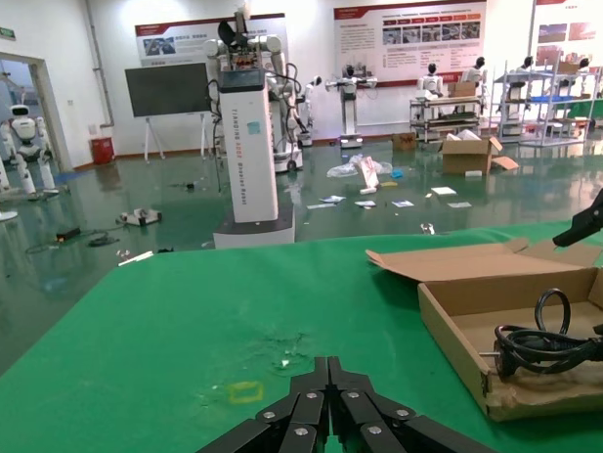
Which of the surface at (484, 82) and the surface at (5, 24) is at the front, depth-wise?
Should be the surface at (5, 24).
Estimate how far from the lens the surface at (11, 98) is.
The camera is 16.5 ft from the surface at (11, 98).
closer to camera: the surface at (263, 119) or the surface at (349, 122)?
The surface at (263, 119) sits closer.
